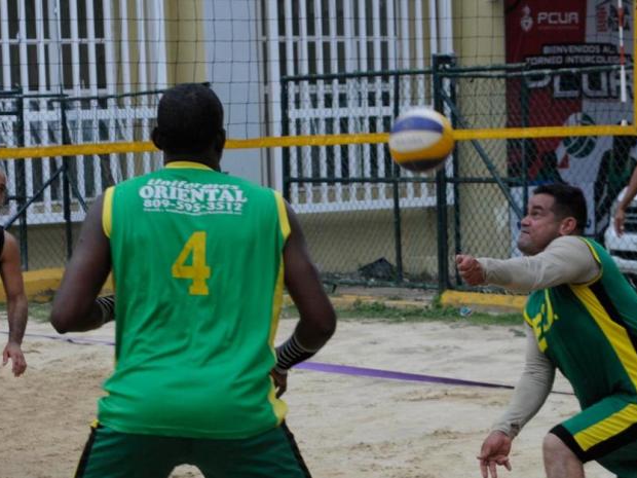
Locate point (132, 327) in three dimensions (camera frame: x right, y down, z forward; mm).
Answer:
(-488, 231, 8365)

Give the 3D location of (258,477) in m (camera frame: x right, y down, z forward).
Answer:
(-0.16, 0.62, 8.32)

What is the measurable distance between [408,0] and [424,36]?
0.45 meters

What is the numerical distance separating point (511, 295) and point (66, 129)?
545 centimetres

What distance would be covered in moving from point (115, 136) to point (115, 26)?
175cm

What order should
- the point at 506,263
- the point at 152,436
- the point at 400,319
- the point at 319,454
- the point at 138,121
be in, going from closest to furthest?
the point at 152,436 → the point at 506,263 → the point at 319,454 → the point at 400,319 → the point at 138,121

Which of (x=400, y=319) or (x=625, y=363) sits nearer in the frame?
(x=625, y=363)

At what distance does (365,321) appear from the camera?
85.5ft

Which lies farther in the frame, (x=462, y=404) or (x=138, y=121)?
(x=138, y=121)

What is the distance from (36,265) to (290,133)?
9.58 feet

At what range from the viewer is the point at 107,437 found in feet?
27.1

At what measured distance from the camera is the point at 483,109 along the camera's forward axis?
111ft

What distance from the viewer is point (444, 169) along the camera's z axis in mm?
27506

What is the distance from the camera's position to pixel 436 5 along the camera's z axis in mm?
36351

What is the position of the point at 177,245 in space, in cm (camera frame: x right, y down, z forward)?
(-37, 2, 826)

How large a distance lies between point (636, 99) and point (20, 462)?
767 centimetres

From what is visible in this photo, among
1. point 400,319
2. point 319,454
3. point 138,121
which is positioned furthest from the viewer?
point 138,121

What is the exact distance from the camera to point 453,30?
120 feet

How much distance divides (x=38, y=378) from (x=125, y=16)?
1252 cm

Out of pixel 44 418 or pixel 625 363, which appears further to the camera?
pixel 44 418

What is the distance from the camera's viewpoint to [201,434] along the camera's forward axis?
8131mm

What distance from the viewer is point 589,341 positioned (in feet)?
34.8

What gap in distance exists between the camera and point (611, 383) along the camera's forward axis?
10677 mm
